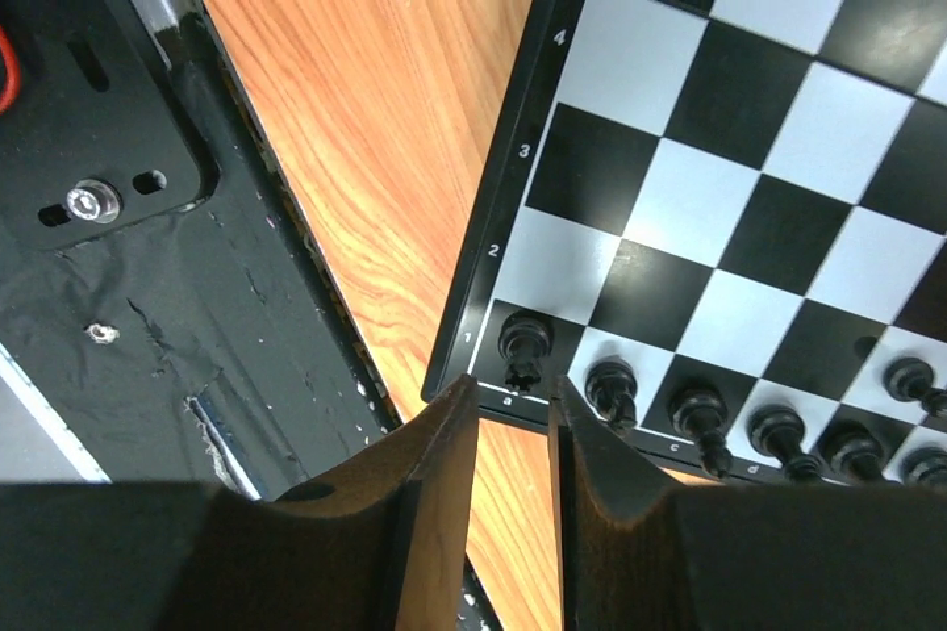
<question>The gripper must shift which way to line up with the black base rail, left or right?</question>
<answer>left</answer>
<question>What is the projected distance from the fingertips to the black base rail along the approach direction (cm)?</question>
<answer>roughly 5.7 cm</answer>
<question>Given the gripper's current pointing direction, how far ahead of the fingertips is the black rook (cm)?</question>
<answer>roughly 3.1 cm</answer>
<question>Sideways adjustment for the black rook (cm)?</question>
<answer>right: 0.2 cm</answer>
